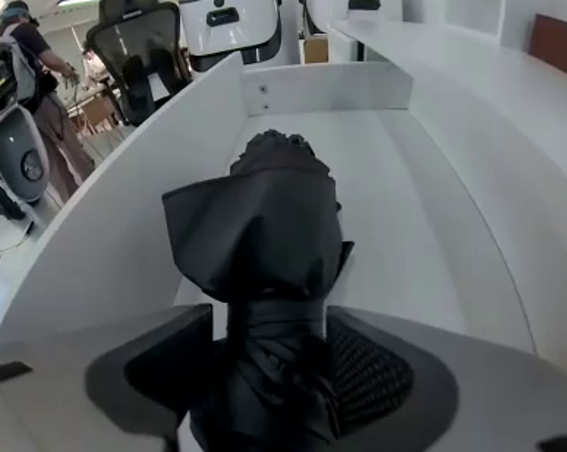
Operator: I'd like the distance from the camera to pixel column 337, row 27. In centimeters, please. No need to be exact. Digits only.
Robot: 43
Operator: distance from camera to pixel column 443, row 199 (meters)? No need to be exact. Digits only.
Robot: 0.20
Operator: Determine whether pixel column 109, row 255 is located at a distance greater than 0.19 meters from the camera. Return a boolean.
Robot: False
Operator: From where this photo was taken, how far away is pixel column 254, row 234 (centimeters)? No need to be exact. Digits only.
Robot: 10
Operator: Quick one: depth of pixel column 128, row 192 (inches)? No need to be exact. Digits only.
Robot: 5
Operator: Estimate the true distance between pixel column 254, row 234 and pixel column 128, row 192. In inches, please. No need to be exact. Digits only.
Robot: 4
